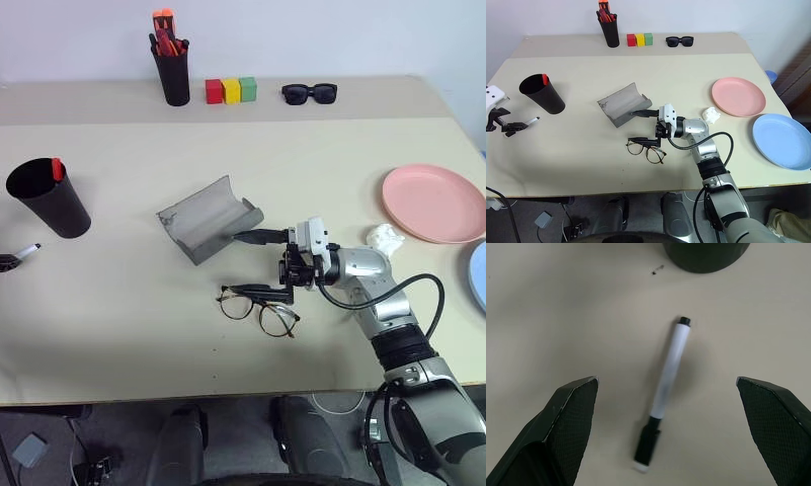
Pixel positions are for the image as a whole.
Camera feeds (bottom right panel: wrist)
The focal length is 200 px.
Comparing the white marker @ (665,389) and the spot at pixel (560,411), the more distant object is the white marker @ (665,389).
When the spot at pixel (682,347) and the spot at pixel (789,401) are compared by distance to the camera, the closer is the spot at pixel (789,401).
From the camera's viewpoint, the farther of the spot at pixel (776,453) and the spot at pixel (723,266) is the spot at pixel (723,266).
